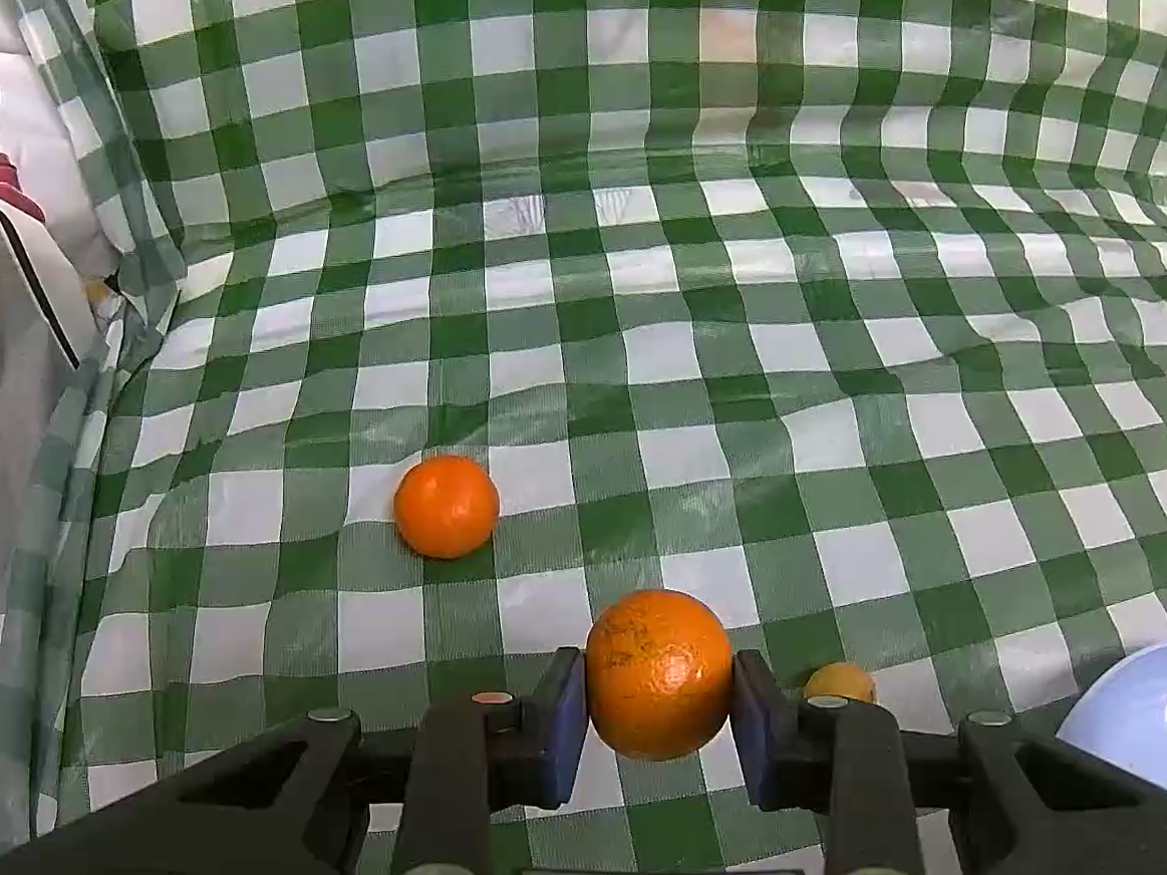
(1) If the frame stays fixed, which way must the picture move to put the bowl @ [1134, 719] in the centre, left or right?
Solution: left
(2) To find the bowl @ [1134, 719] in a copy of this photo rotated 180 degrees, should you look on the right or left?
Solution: left
